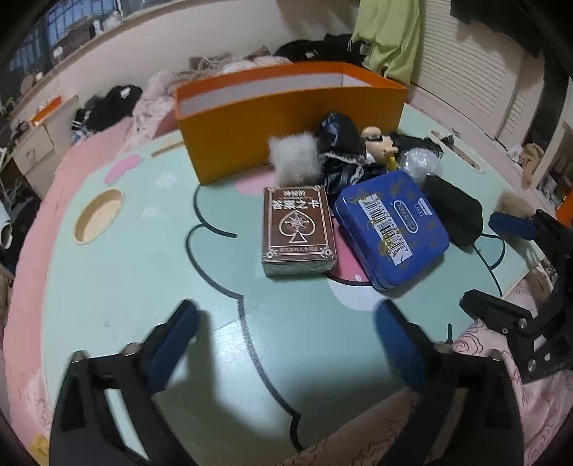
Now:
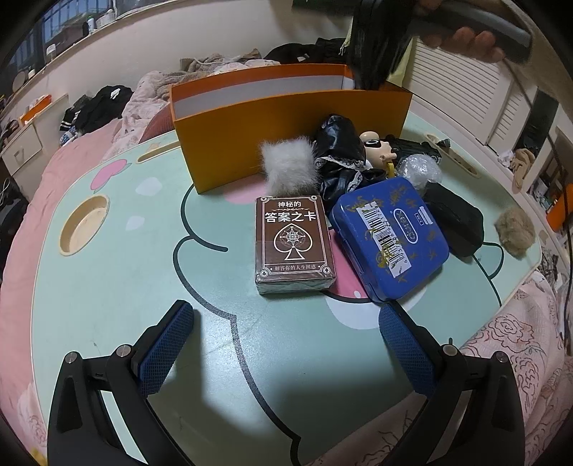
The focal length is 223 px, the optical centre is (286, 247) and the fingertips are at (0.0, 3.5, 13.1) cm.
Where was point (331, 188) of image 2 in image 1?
[334, 182]
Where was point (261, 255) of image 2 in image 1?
[267, 238]
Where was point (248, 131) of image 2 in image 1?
[255, 127]
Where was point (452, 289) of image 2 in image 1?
[453, 277]
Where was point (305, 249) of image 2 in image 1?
[308, 233]
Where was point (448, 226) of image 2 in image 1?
[448, 217]
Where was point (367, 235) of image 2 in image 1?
[369, 225]
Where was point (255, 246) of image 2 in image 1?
[262, 230]
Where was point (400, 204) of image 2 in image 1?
[400, 196]
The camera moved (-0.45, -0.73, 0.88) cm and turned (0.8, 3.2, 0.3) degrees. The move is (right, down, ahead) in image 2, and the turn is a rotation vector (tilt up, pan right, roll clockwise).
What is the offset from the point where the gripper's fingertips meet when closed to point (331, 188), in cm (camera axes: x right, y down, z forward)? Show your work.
In image 1: (334, 182)
Lens distortion: small
Without the rotation = (334, 182) rotated by (-0.8, -3.2, -0.3) degrees = (321, 186)
Shift in x = 321 − 331 = -10 px
Pixels from centre = 321 − 286 = 35 px
Depth = (focal length × move right − pixels from centre × move ahead) ÷ shift = (223 × (-0.45) − 35 × 0.88) ÷ (-10) = (-100.35 − 30.8) ÷ (-10) = -131.15 ÷ (-10) = 13.1 cm
Right of the camera = (x − centre x) × depth ÷ focal length = (331 − 286) × 13.1 ÷ 223 = 2.6 cm
Down from the camera = (y − centre y) × depth ÷ focal length = (188 − 247) × 13.1 ÷ 223 = -3.5 cm
From the fingertips = (right, down, depth) − fingertips = (2.6, -3.5, 13.1) − (0.0, 3.5, 13.1) = (2.6, -7.0, 0.0) cm
Between the fingers? no
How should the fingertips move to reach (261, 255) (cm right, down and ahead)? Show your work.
In image 1: (267, 238)
Lens distortion: small
Without the rotation = (267, 238) rotated by (-0.8, -3.2, -0.3) degrees = (254, 241)
Shift in y = 241 − 255 = -14 px
Pixels from centre = 241 − 247 = -6 px
Depth = (focal length × move down − pixels from centre × move ahead) ÷ shift = (223 × (-0.73) − (-6) × 0.88) ÷ (-14) = (-162.79 − (-5.28)) ÷ (-14) = -157.51 ÷ (-14) = 11.3 cm
Right of the camera = (x − centre x) × depth ÷ focal length = (261 − 286) × 11.3 ÷ 223 = -1.3 cm
Down from the camera = (y − centre y) × depth ÷ focal length = (255 − 247) × 11.3 ÷ 223 = 0.4 cm
From the fingertips = (right, down, depth) − fingertips = (-1.3, 0.4, 11.3) − (0.0, 3.5, 13.1) = (-1.3, -3.1, -1.8) cm
Between the fingers? no
